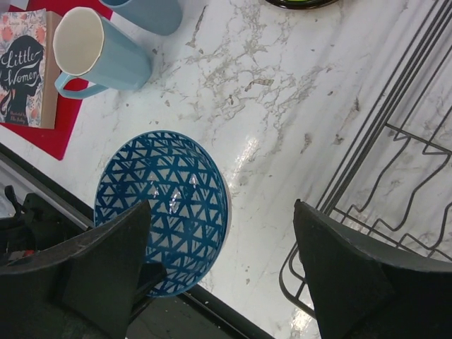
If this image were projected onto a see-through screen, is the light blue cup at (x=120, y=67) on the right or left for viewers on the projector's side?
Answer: left
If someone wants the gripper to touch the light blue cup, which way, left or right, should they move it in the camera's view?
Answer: left
